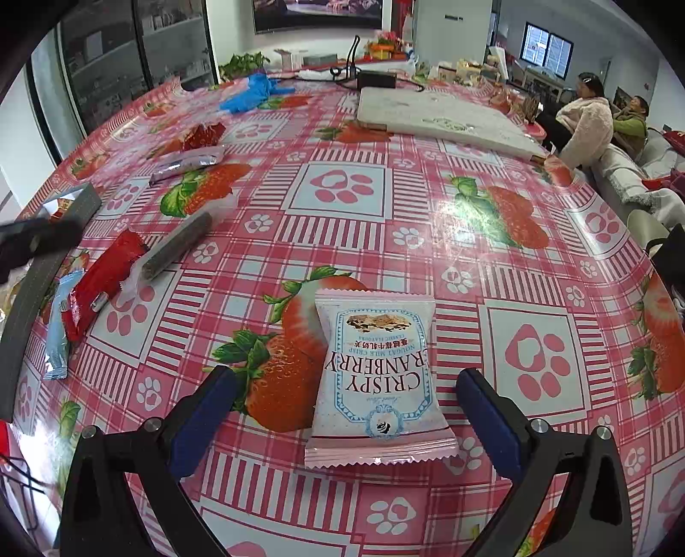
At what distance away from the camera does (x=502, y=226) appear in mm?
164

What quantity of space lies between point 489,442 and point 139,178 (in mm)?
375

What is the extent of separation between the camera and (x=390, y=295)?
0.126 m

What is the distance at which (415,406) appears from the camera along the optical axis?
86 millimetres

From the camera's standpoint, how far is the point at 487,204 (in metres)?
0.177

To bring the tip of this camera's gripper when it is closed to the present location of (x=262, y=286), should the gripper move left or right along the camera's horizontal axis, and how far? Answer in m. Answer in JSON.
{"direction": "left", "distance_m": 0.045}

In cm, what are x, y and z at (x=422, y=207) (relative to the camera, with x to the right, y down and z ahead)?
(5.4, -5.9, 17.2)

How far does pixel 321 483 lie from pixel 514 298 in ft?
0.455

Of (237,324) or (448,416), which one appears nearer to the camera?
(448,416)

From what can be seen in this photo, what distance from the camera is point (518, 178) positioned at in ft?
0.674

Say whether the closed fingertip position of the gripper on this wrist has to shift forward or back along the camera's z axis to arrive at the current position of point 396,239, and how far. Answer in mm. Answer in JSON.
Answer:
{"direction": "forward", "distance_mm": 26}

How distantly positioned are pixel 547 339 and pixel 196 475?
0.632ft

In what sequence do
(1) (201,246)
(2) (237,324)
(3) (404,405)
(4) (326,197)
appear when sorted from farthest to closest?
(4) (326,197) → (1) (201,246) → (2) (237,324) → (3) (404,405)

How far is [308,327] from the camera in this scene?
4.91 inches

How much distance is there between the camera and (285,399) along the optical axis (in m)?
0.106

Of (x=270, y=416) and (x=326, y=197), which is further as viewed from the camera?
(x=326, y=197)

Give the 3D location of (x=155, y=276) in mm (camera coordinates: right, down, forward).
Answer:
(-123, -11, 139)

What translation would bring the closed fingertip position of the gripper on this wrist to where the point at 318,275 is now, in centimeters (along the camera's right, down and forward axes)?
(-1.5, -4.6, 1.1)

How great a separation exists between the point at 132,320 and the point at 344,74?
1.764 feet

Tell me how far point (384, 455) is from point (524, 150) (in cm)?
33.8

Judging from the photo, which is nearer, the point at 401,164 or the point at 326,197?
the point at 326,197

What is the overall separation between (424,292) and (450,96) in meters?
0.458

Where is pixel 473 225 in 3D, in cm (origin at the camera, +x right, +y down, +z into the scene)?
(8.9, -4.7, 16.3)

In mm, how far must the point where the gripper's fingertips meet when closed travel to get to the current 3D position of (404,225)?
93

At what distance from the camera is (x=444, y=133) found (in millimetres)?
236

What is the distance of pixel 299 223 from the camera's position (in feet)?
0.531

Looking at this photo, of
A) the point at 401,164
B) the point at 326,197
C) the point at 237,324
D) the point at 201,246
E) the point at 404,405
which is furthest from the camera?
the point at 401,164
